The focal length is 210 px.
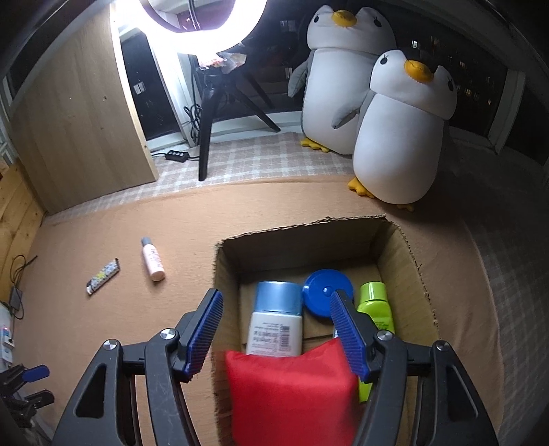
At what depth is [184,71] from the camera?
0.982ft

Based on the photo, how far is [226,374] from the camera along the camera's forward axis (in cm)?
13.9

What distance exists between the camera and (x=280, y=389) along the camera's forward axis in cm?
10.3

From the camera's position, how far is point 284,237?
0.192m

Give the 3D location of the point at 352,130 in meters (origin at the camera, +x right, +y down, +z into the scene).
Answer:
(0.116, -0.158, 0.273)

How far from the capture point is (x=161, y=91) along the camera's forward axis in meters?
0.328

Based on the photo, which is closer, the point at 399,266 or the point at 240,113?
the point at 399,266

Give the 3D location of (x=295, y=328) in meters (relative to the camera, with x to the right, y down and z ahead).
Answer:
(0.017, 0.076, 0.165)

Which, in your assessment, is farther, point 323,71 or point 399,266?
point 323,71

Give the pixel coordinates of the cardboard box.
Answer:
(415, 260)

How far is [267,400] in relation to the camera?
0.102m

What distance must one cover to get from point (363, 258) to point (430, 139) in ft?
0.518

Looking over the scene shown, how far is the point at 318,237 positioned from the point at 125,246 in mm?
296

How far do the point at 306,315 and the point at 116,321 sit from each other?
24.4 centimetres

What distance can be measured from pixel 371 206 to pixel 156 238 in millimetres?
312

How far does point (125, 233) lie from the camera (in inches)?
11.75

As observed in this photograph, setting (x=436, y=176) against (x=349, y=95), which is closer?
(x=349, y=95)

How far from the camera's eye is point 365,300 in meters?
0.173
